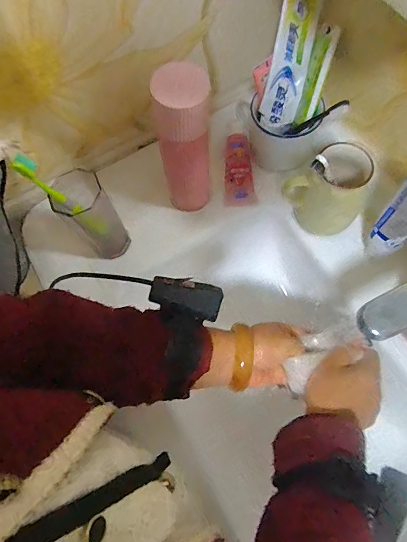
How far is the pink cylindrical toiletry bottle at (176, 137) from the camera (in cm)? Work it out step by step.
Endpoints: (180, 61), (180, 210)
True size ≈ 18.2 cm
Size in the image = 210 − 61 = 149 px
Focal length ≈ 370 px
Depth = focal length × true size / size in the image = 370 × 18.2 / 149 = 45.2 cm
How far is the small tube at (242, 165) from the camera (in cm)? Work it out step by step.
Endpoints: (232, 134), (241, 206)
True size ≈ 10.9 cm
Size in the image = √((241 − 232)² + (206 − 134)²) = 73 px
Depth = focal length × true size / size in the image = 370 × 10.9 / 73 = 55.2 cm
